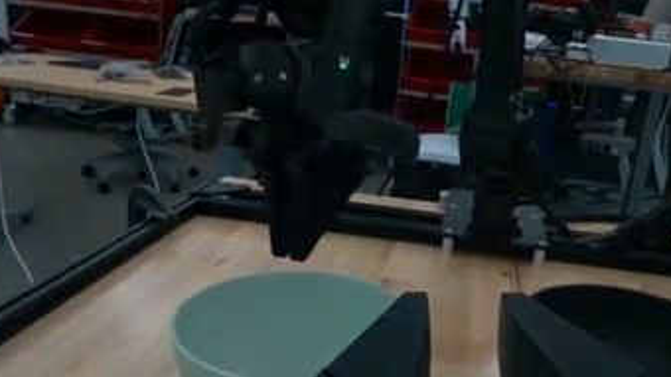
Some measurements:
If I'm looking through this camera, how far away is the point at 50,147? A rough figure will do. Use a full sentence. Looking through the camera, the point at 50,147 is about 520 cm away.
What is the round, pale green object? It is a bowl.
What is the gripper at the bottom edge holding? Nothing
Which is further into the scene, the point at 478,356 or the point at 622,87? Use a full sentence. Comparing how far the point at 478,356 and the point at 622,87 are from the camera, the farther is the point at 622,87.
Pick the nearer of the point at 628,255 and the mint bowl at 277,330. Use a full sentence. Out of the point at 628,255 and the mint bowl at 277,330, closest to the camera is the mint bowl at 277,330.
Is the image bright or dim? Dim
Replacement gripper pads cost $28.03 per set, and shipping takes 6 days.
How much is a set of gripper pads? A set of gripper pads costs $28.03.
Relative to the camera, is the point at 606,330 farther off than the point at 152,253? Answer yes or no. No.
